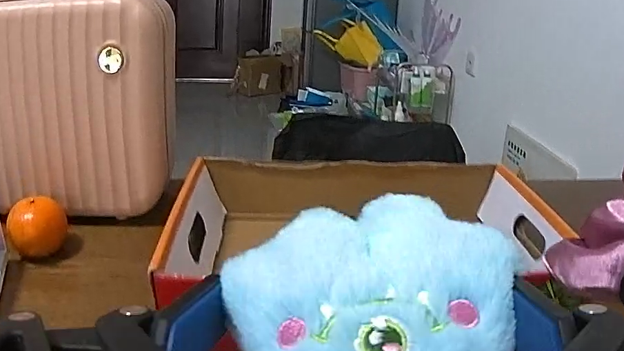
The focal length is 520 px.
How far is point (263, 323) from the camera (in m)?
0.119
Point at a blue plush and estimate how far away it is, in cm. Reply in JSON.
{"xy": [369, 310], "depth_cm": 11.8}
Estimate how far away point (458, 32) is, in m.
2.116
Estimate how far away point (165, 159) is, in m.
0.519
